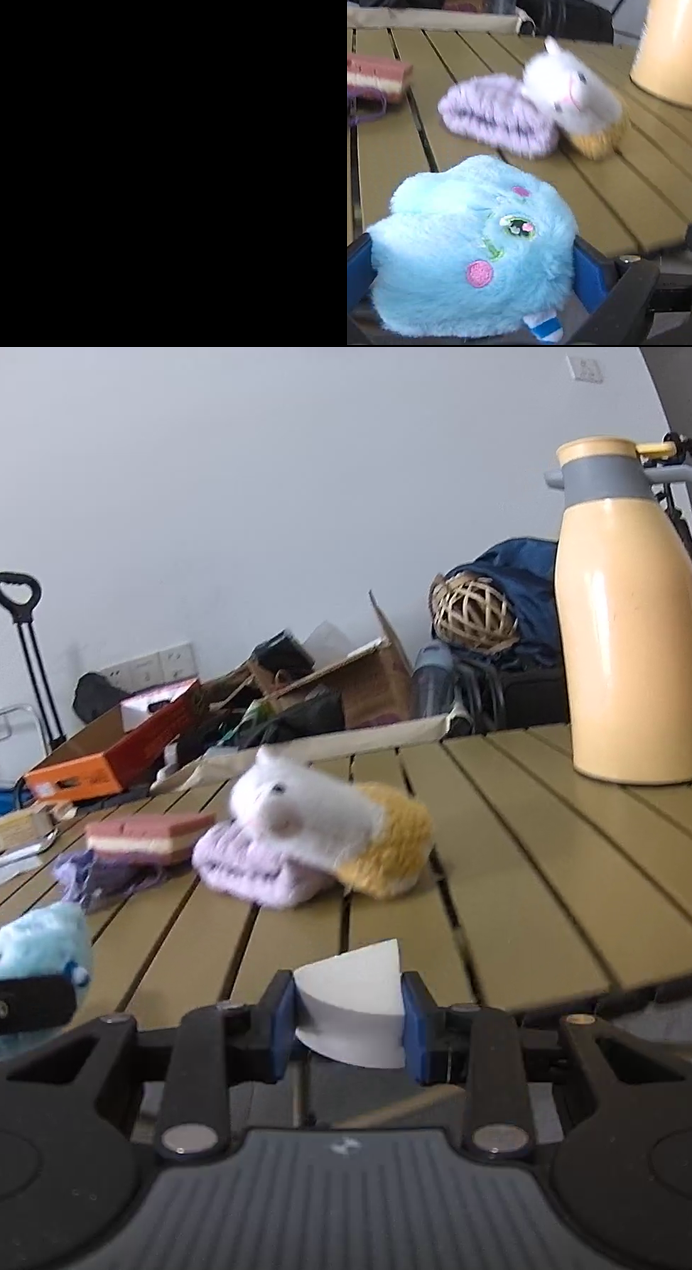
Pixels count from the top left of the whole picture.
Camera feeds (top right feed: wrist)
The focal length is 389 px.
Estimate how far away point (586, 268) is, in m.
0.118
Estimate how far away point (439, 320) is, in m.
0.119
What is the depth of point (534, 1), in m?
0.762
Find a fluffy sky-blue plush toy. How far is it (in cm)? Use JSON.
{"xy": [474, 256], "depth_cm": 12.5}
